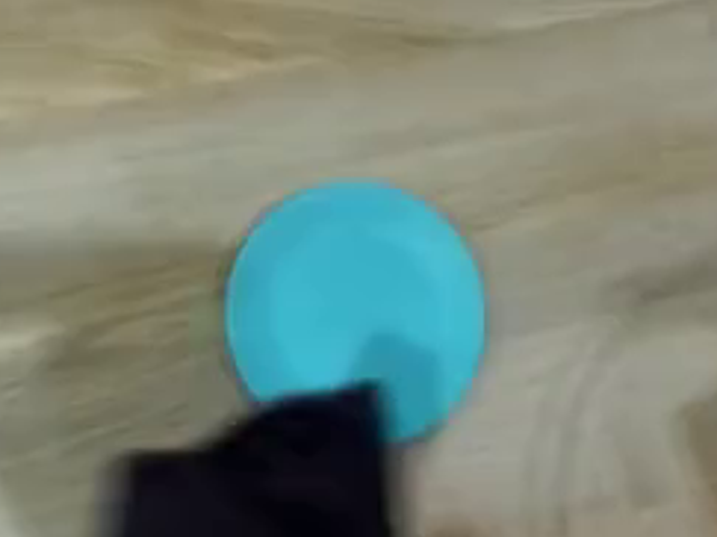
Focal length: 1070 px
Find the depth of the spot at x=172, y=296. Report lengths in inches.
17.7 inches.

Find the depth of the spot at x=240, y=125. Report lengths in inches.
18.4 inches.

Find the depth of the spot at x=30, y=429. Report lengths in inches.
16.8 inches.

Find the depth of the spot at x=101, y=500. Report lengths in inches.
17.0 inches.

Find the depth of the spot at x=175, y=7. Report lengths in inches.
18.4 inches.

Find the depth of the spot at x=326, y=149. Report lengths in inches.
18.8 inches.

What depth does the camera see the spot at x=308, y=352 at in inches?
18.1 inches.

